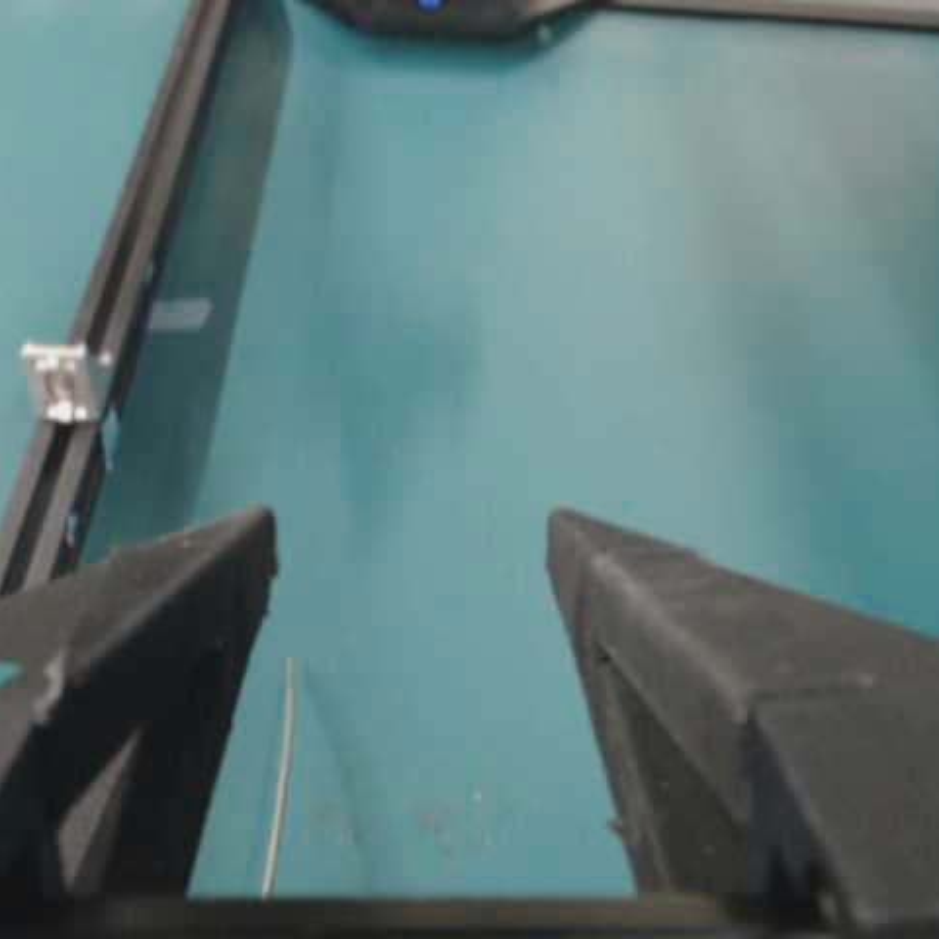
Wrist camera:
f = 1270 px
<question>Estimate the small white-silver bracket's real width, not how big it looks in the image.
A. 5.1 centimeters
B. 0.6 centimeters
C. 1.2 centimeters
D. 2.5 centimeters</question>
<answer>D.</answer>
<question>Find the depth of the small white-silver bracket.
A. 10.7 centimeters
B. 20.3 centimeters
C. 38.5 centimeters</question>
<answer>C.</answer>
